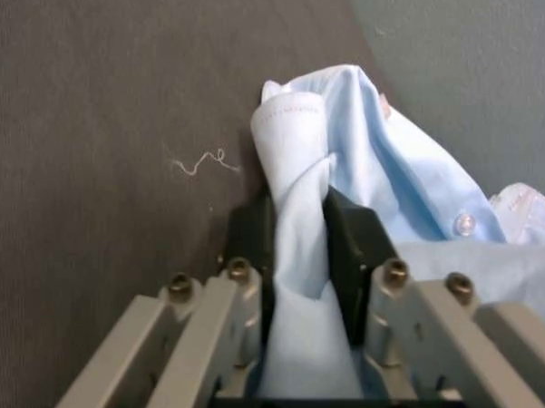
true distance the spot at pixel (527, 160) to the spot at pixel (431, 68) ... 165 millimeters
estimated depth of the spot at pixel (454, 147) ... 413 millimeters
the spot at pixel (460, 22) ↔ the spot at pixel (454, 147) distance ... 134 millimeters
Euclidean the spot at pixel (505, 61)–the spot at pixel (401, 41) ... 114 millimeters
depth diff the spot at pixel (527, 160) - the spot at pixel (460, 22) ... 62 millimeters
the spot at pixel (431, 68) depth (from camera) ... 365 millimeters
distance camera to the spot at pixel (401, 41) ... 359 millimeters
